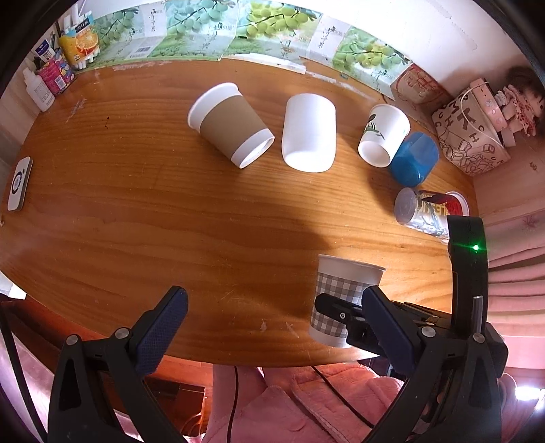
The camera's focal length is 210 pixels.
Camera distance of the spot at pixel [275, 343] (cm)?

21.2 cm

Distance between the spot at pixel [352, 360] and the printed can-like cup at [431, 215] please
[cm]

22.5 cm

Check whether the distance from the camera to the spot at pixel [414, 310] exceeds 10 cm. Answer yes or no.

yes

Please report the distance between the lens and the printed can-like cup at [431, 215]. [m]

0.228 m

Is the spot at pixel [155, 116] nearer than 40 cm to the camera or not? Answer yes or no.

yes

